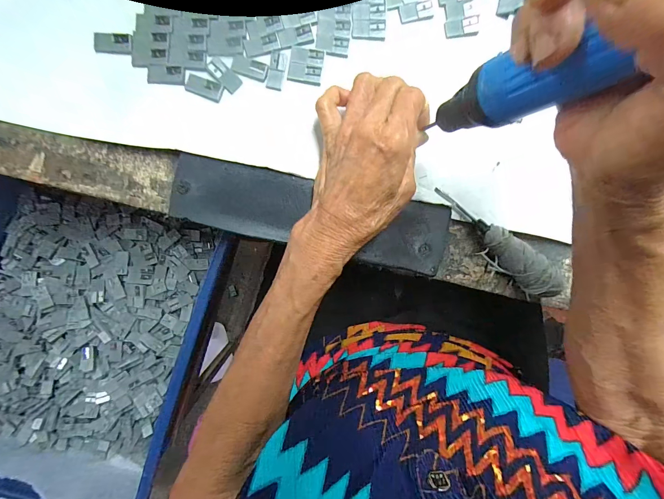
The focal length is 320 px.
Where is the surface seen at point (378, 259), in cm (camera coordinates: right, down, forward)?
(3.7, 0.8, 24.9)

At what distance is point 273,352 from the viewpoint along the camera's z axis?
0.214 metres

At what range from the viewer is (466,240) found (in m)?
0.265

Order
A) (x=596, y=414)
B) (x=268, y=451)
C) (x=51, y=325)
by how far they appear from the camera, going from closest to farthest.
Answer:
(x=268, y=451)
(x=596, y=414)
(x=51, y=325)

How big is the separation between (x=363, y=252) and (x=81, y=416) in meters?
0.420

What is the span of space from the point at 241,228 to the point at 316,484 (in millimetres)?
172

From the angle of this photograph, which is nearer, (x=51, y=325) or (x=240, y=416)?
(x=240, y=416)

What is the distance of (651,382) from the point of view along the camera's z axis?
18.9 cm

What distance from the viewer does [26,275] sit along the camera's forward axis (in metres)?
0.374

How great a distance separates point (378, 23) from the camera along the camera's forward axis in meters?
0.258

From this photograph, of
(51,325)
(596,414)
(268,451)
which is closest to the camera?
(268,451)

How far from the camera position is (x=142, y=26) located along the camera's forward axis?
241 mm

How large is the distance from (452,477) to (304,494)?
0.087 metres

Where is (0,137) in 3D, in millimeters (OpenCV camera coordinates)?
(-248, -84, 233)

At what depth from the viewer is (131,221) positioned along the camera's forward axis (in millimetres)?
388

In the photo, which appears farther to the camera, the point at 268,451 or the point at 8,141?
the point at 8,141

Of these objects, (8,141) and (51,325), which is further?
(51,325)

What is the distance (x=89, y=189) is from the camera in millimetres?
239

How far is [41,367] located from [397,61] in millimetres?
515

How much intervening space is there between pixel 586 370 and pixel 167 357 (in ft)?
1.391

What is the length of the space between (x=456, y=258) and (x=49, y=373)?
0.480 meters

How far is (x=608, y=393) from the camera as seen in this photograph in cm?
21.1

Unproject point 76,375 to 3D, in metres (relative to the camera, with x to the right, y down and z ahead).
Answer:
(-0.312, 0.153, 0.382)
